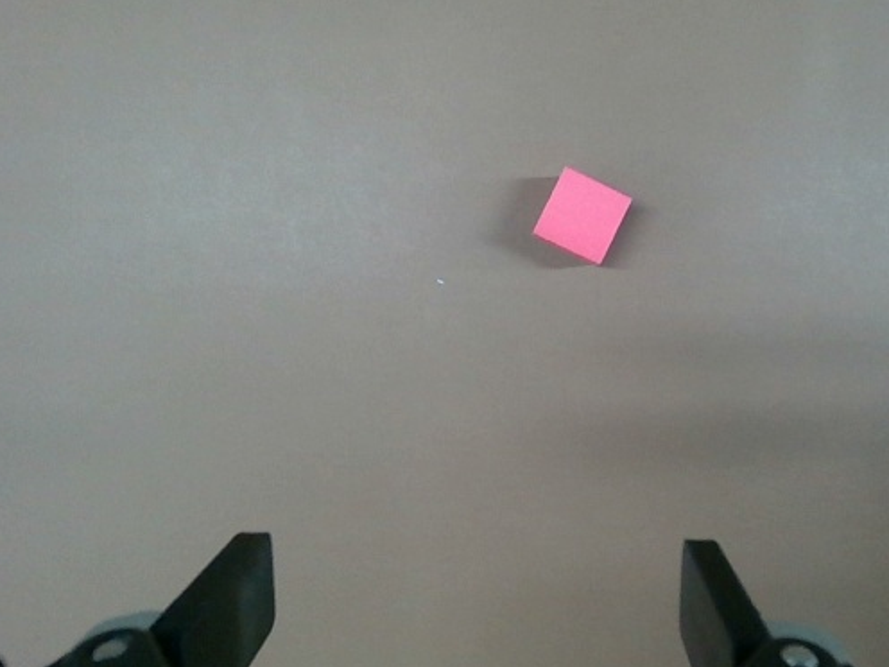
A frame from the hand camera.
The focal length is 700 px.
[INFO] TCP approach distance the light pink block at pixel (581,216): 40.7 centimetres
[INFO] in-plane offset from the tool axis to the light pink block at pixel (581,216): Right 5.8 centimetres, up 10.5 centimetres
